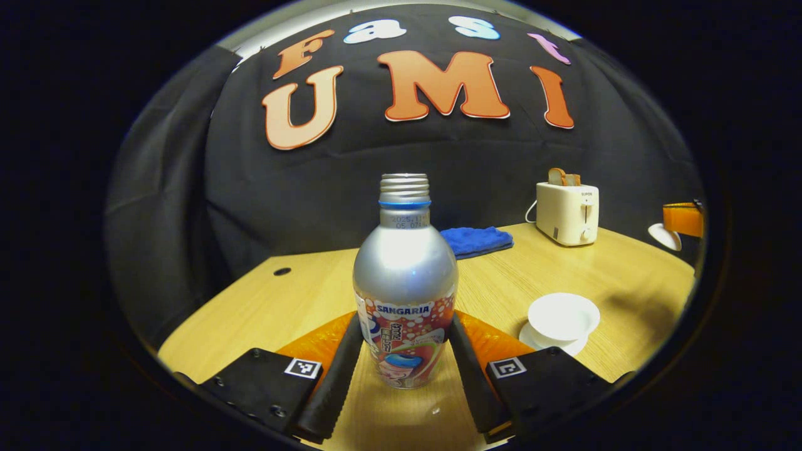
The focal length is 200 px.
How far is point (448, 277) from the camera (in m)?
0.099
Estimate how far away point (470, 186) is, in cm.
55.9
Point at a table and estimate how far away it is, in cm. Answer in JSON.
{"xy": [301, 300], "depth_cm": 34.2}
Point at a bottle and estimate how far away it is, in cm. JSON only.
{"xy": [405, 282], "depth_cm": 9.0}
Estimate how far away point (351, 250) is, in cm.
59.9
